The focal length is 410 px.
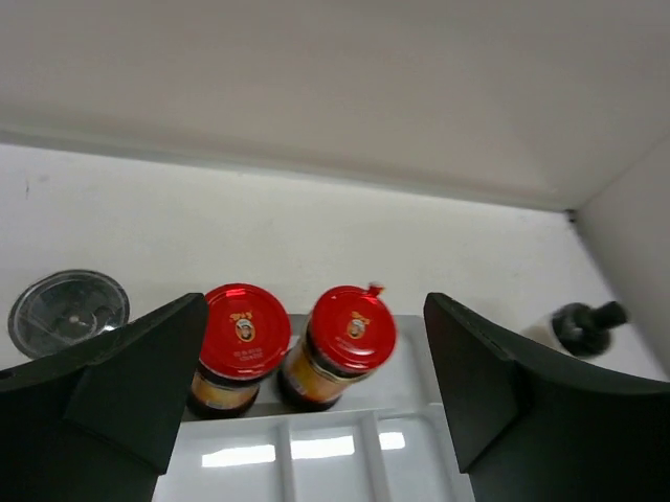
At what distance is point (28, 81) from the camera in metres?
0.43

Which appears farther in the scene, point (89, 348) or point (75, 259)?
point (75, 259)

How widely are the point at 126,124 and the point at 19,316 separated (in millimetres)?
339

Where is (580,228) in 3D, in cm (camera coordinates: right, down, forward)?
(48.1, -5.4, 76.9)

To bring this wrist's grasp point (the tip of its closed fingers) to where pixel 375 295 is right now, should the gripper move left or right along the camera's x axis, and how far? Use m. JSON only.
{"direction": "right", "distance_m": 0.041}

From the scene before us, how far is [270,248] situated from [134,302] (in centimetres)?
15.7

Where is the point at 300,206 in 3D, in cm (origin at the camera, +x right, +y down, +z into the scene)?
(-3.4, -6.5, 53.0)

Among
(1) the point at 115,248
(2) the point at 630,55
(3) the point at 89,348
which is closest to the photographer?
(3) the point at 89,348

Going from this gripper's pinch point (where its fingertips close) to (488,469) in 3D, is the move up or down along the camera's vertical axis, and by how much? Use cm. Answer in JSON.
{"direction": "down", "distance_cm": 3.3}

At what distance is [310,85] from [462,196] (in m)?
0.33

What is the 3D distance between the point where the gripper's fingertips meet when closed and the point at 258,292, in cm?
13.8

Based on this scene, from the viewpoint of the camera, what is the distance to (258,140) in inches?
21.39

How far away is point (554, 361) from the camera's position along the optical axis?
0.273 ft

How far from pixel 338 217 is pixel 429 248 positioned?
13.4 cm

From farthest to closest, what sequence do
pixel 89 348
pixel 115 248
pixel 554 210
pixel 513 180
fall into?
pixel 554 210 > pixel 513 180 > pixel 115 248 > pixel 89 348

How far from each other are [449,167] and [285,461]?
48.5cm

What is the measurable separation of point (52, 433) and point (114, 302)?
0.20 meters

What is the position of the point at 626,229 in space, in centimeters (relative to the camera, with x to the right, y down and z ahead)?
(51.7, -4.7, 69.8)

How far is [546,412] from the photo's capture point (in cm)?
6.9

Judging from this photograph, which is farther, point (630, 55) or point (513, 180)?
point (513, 180)

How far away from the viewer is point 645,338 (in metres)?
0.62

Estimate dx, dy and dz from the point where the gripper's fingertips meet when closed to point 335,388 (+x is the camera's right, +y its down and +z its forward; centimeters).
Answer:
(1.1, 8.6, 16.7)

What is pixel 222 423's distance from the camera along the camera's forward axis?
321mm

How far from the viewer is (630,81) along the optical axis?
54.0cm

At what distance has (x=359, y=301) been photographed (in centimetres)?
30.3

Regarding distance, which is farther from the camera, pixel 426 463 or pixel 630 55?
pixel 630 55

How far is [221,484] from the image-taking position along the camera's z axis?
1.062 ft
